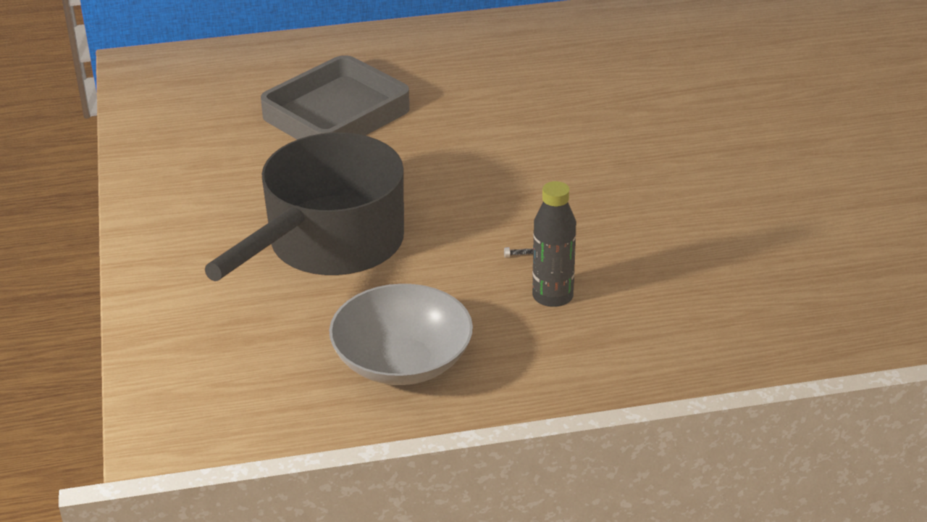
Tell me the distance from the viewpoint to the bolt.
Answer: 189 cm.
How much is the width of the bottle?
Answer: 5 cm.
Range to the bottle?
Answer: 176 cm.
